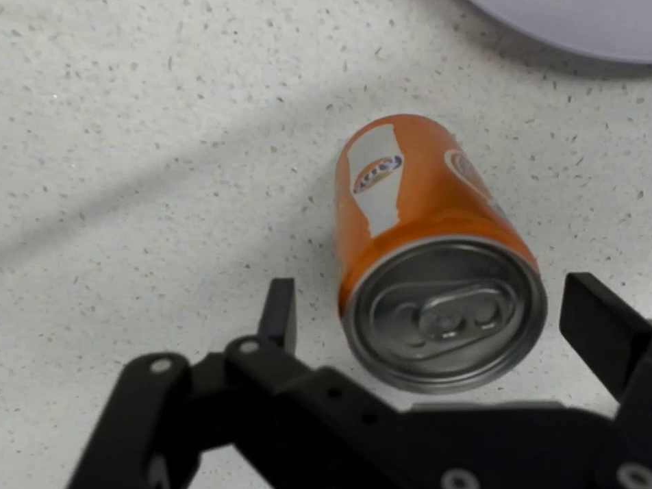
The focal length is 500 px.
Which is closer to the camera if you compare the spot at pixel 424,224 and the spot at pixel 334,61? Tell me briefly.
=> The closer one is the spot at pixel 424,224.
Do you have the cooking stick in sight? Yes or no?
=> no
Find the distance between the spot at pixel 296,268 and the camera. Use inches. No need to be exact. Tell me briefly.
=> 10 inches from the camera.
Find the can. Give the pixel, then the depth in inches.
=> 416,198, 6 inches
